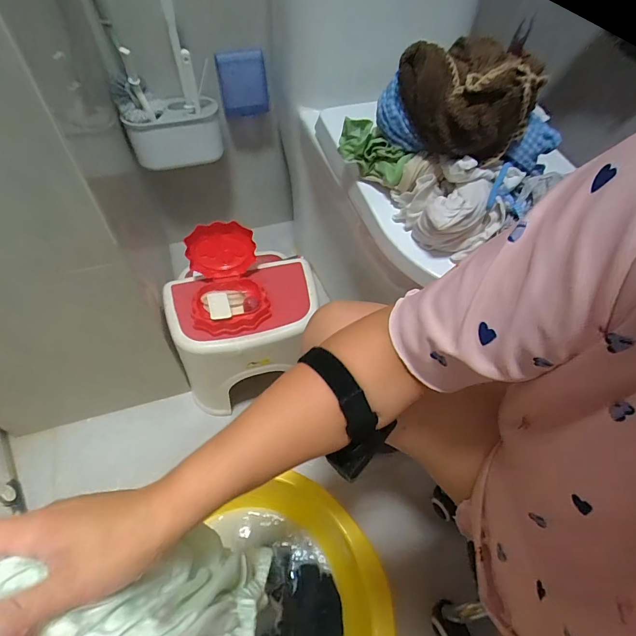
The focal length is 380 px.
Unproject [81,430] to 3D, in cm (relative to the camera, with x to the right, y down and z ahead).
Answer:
(-48.2, 23.0, 78.0)

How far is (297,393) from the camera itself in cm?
29.2

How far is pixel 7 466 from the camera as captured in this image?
730 millimetres

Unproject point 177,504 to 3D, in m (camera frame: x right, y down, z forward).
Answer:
(-0.091, 0.120, 0.247)

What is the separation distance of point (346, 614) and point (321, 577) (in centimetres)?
10.3

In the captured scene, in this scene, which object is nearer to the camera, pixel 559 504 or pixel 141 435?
pixel 559 504

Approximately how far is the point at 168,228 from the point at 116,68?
432 millimetres

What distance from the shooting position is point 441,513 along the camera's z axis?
2.298 feet

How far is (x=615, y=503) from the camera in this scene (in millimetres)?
240

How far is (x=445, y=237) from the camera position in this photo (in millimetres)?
475

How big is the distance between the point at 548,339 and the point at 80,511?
0.30 m

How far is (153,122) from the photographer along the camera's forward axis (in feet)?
2.45

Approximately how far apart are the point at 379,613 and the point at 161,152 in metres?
0.90

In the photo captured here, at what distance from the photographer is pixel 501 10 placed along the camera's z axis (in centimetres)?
80.6

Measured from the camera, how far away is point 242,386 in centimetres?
73.5

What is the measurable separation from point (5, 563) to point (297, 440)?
0.607 ft

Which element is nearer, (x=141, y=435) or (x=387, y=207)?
(x=387, y=207)

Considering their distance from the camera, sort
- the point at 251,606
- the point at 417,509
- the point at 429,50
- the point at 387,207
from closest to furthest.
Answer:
the point at 251,606 < the point at 429,50 < the point at 387,207 < the point at 417,509

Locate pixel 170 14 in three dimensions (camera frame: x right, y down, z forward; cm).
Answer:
(-25.4, -52.4, 65.9)

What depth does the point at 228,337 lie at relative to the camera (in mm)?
650

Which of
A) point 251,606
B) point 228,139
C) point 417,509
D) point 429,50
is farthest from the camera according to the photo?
point 228,139

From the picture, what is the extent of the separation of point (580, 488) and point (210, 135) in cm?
84.3

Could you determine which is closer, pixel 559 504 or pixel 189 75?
pixel 559 504
